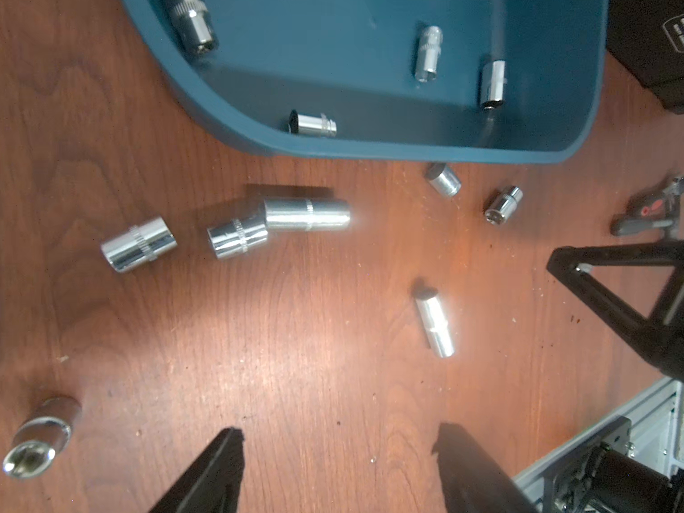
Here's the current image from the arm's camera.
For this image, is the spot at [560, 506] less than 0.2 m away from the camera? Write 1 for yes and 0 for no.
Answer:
0
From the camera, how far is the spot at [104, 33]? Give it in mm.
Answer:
125 mm
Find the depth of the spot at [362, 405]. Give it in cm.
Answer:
20.8 cm
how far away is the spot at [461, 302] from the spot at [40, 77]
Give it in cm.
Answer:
26.9 cm
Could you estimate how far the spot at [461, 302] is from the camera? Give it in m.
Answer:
0.246 m
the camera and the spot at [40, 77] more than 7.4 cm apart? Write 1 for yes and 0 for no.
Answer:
1
